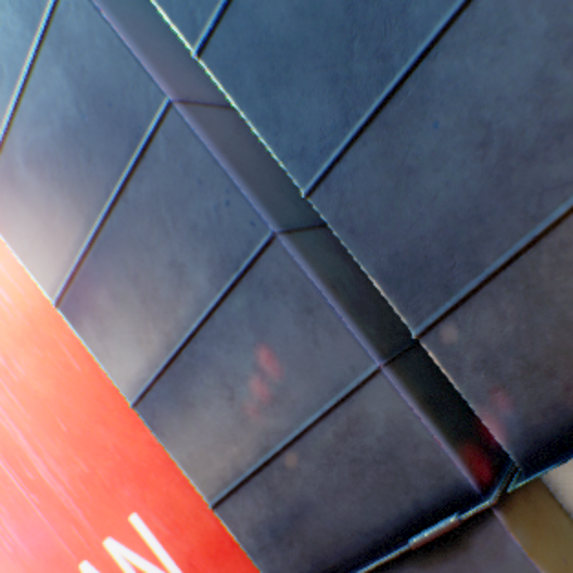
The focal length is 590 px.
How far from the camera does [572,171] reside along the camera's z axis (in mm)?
1329

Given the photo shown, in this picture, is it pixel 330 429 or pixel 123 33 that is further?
pixel 123 33

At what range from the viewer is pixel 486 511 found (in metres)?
1.56

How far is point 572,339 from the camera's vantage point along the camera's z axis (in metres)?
1.37

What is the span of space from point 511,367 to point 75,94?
1636mm

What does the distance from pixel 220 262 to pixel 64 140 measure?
723mm

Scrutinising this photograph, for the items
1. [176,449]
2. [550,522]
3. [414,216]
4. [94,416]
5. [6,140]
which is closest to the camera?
[414,216]

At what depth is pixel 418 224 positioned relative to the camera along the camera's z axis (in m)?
1.56

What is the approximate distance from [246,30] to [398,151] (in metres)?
0.54

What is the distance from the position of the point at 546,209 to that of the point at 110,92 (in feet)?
4.58

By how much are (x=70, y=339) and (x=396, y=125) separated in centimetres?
192

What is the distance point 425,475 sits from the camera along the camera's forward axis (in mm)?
1658

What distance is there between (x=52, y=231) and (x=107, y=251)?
0.92 feet

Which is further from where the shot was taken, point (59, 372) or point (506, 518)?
point (59, 372)

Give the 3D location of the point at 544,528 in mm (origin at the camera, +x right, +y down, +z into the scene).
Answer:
(814, 758, 1655)

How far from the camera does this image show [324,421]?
1.83 metres

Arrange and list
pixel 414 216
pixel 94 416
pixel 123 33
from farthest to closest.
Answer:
pixel 94 416
pixel 123 33
pixel 414 216

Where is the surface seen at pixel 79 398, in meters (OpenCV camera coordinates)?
(-0.98, 0.56, 2.90)

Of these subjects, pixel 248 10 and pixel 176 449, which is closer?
pixel 248 10

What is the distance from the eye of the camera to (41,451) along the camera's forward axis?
319 cm

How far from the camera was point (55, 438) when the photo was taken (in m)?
3.09

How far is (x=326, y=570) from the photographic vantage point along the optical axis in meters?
1.94

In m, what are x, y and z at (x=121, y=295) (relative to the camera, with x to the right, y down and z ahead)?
(-0.58, 0.06, 2.24)
